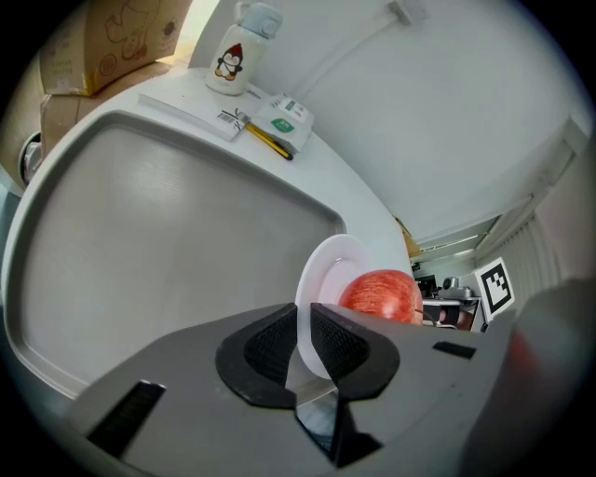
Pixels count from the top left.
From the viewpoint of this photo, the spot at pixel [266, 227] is 0.162 m away.
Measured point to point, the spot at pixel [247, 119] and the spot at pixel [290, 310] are 0.296 m apart.
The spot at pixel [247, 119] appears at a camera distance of 0.197 m.
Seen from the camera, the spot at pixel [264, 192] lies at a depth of 0.173 m.
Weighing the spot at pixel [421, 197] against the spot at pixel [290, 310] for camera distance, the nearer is the spot at pixel [290, 310].
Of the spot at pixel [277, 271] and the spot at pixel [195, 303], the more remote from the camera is the spot at pixel [277, 271].
